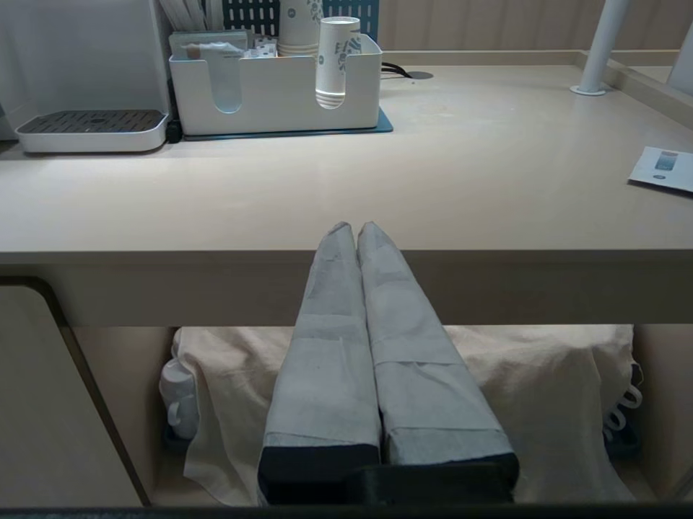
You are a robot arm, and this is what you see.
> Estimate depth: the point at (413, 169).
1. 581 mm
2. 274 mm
1
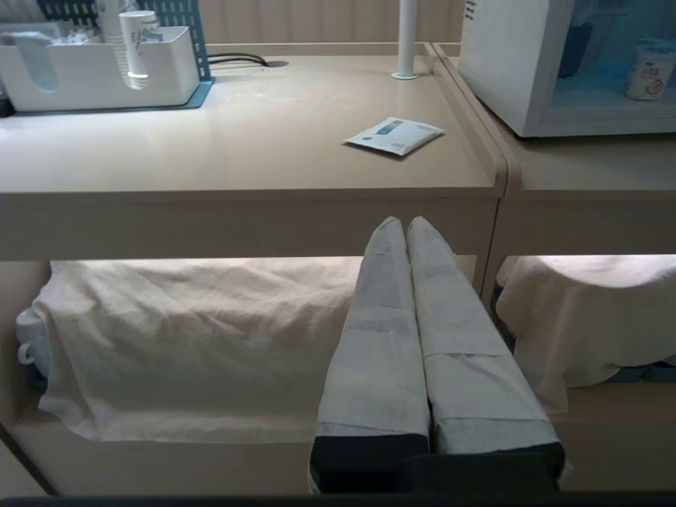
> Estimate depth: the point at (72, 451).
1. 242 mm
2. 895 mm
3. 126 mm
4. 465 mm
2
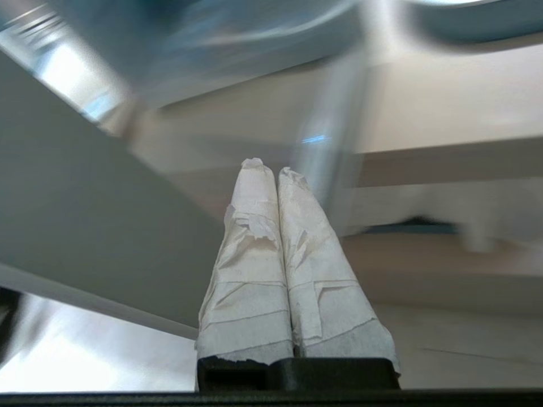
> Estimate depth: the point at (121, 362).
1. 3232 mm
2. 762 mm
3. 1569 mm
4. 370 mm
3
